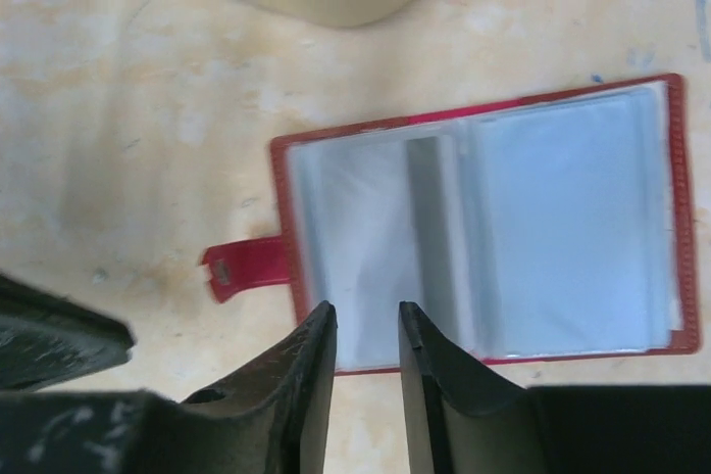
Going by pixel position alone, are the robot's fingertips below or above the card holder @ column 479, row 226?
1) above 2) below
2
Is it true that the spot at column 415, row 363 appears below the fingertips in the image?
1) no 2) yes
2
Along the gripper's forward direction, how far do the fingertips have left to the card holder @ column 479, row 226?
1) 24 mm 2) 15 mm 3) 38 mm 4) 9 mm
3
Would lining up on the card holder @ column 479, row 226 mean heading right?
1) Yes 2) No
1
